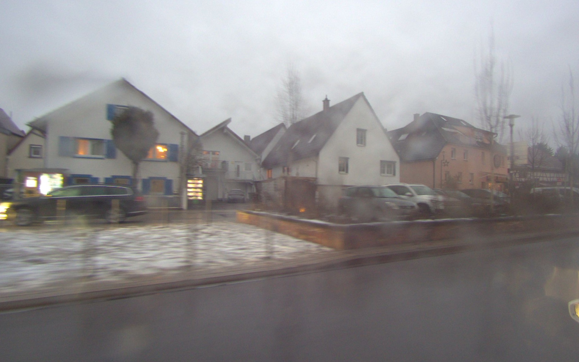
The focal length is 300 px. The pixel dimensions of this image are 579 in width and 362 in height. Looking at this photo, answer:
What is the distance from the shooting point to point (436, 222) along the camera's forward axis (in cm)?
788

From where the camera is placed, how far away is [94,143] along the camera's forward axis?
62.7 feet

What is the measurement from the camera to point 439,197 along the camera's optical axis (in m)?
10.1

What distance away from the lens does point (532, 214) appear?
10.2 metres

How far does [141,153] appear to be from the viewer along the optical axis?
59.6ft

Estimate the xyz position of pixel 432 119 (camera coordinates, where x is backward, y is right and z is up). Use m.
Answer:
(-39.71, 18.76, 7.77)

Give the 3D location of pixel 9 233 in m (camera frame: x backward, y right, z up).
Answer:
(-7.90, -7.30, -1.32)

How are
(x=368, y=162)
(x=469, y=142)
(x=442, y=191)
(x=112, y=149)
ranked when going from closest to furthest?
(x=442, y=191)
(x=112, y=149)
(x=368, y=162)
(x=469, y=142)

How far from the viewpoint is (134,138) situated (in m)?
17.5

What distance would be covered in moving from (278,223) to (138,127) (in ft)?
42.1

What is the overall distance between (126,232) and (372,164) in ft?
70.6

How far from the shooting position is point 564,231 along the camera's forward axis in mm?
9818

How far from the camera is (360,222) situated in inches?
276

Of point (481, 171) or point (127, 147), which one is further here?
point (481, 171)

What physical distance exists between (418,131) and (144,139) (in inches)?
1293

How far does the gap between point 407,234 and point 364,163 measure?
1913cm

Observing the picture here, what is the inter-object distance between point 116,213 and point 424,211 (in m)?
9.38

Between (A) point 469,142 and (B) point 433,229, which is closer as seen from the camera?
(B) point 433,229

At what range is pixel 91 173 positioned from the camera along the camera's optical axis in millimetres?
18621

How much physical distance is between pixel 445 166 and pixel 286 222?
31.3 metres

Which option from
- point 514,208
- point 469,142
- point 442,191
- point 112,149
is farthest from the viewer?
point 469,142

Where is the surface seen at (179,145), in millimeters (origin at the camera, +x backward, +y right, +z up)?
(-20648, -7491, 2309)

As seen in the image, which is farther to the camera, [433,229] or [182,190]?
[182,190]
